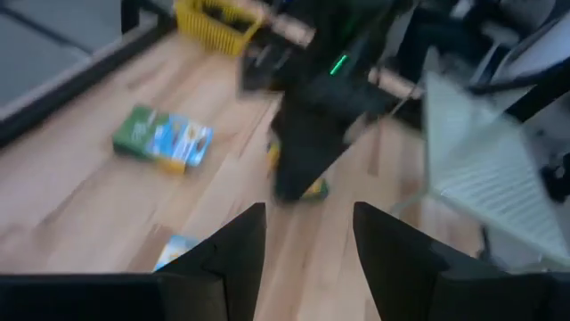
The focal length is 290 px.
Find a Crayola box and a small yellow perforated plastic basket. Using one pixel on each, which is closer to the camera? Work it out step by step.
Crayola box: at (158, 136), depth ≈ 39.4 cm
Small yellow perforated plastic basket: at (224, 39), depth ≈ 57.4 cm
Depths: 39.4 < 57.4
Closer: Crayola box
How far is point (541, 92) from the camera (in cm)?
55.7
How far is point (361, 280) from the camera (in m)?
0.408
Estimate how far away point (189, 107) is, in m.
0.483
